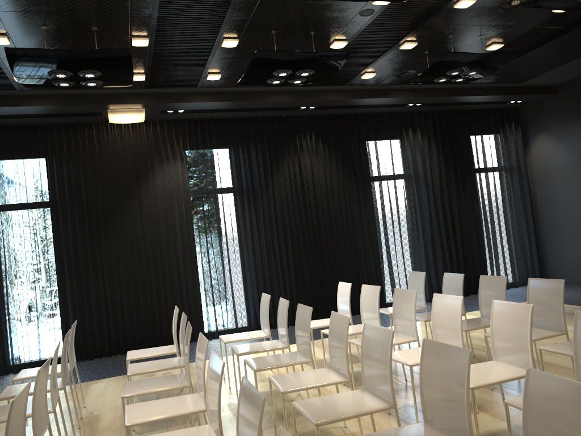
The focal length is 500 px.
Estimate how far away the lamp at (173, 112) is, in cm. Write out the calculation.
Endpoints: (161, 112), (188, 111)
Actual span ≈ 41.5 cm
Apparent span = √((188 − 161)² + (112 − 111)²) = 27 px
Distance from the camera = focal length × actual span / apparent span = 500 × 41.5 / 27 = 768.5 cm
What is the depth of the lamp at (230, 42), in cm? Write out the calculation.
Endpoints: (222, 42), (238, 43)
Actual span ≈ 17.8 cm
Apparent span = √((238 − 222)² + (43 − 42)²) = 16 px
Distance from the camera = focal length × actual span / apparent span = 500 × 17.8 / 16 = 556.2 cm
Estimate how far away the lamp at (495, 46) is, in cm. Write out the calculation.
Endpoints: (486, 46), (503, 46)
Actual span ≈ 22.1 cm
Apparent span = 503 − 486 = 17 px
Distance from the camera = focal length × actual span / apparent span = 500 × 22.1 / 17 = 650.0 cm
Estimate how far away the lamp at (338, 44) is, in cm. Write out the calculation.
Endpoints: (331, 43), (347, 43)
Actual span ≈ 19.1 cm
Apparent span = 347 − 331 = 16 px
Distance from the camera = focal length × actual span / apparent span = 500 × 19.1 / 16 = 596.9 cm
